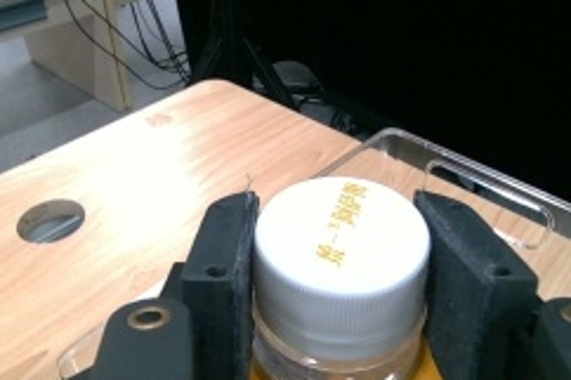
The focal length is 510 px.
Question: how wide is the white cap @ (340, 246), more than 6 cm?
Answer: no

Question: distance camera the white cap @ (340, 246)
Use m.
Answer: 0.088 m

